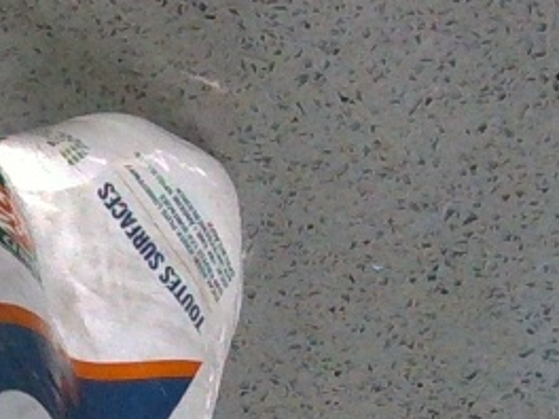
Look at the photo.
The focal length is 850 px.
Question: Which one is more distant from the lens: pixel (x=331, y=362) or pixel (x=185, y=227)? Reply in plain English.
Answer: Pixel (x=331, y=362) is deeper.

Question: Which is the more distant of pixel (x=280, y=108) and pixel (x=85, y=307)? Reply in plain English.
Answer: Probably pixel (x=280, y=108).

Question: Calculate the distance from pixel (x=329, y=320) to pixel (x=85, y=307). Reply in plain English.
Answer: They're about 125 millimeters apart.

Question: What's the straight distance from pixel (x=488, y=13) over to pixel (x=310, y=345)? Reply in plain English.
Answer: Just about 109 millimeters.

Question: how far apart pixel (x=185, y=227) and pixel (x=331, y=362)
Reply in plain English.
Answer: My estimate is 97 millimeters.

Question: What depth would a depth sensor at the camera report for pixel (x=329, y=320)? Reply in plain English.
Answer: It's 273 millimeters away.

